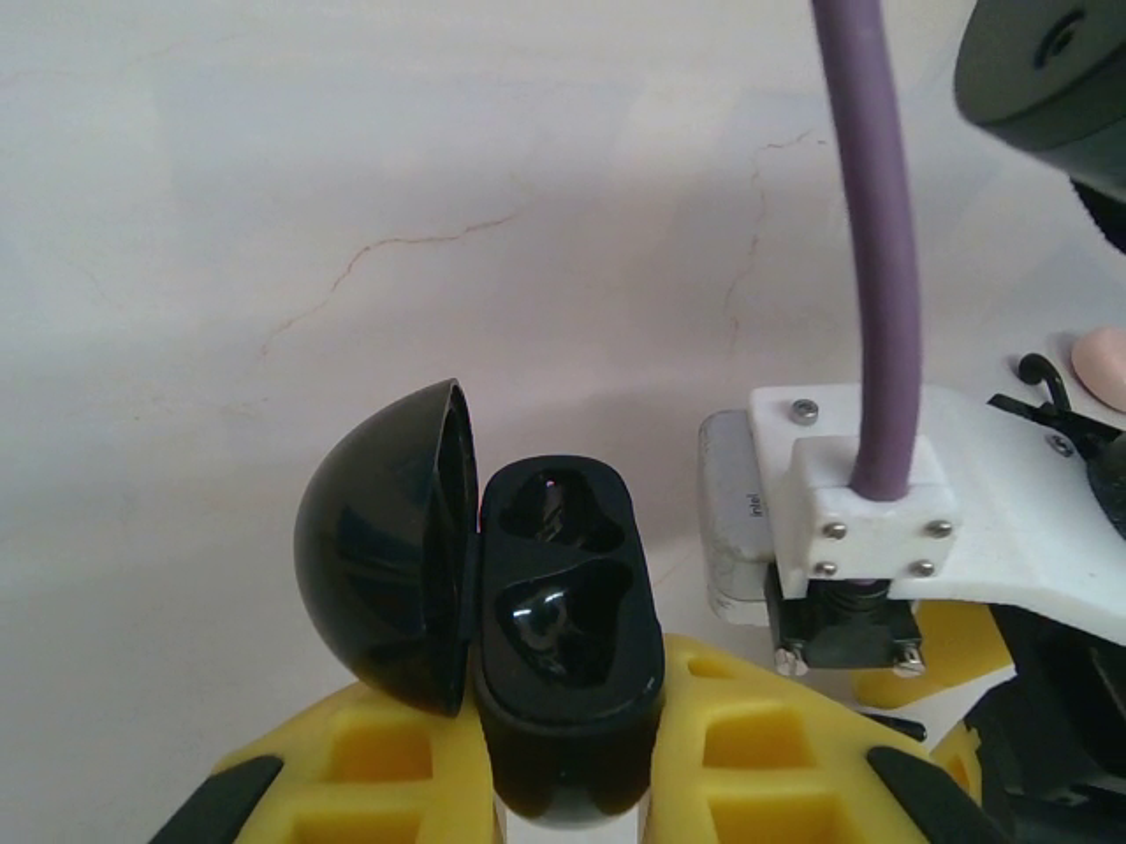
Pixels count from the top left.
1. Which has the narrower real-world width, the domed lid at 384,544 or the glossy black oblong charging case at 405,588?
The domed lid
2. Which way must the domed lid move to be centred horizontally in the photo, right or left?
Right
3. Which 3D move takes the domed lid at 384,544 to the glossy black oblong charging case at 405,588, stated as camera left/right, up/down and forward/back distances? Answer in cm.
0.2 cm right; 0.4 cm down; 0.2 cm back
